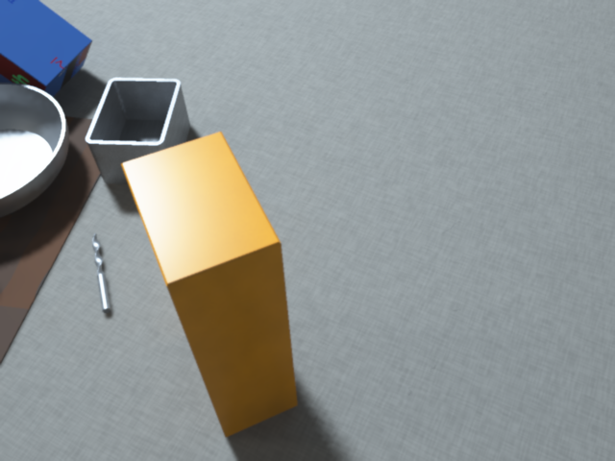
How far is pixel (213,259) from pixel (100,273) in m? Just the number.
0.23
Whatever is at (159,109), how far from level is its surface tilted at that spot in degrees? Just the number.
90
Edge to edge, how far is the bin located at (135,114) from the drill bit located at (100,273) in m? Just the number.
0.05
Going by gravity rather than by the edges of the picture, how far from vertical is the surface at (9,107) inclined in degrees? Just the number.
33
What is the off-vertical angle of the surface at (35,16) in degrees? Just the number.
56
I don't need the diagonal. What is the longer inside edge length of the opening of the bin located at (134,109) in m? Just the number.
0.07
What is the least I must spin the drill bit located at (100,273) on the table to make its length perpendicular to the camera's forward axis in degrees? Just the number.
71
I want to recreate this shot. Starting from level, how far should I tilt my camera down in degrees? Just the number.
53
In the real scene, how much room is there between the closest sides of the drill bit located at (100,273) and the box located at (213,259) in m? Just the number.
0.06
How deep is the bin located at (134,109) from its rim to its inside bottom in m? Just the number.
0.04
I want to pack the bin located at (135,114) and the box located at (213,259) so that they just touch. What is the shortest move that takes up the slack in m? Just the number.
0.14
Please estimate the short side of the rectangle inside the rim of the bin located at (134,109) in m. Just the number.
0.05
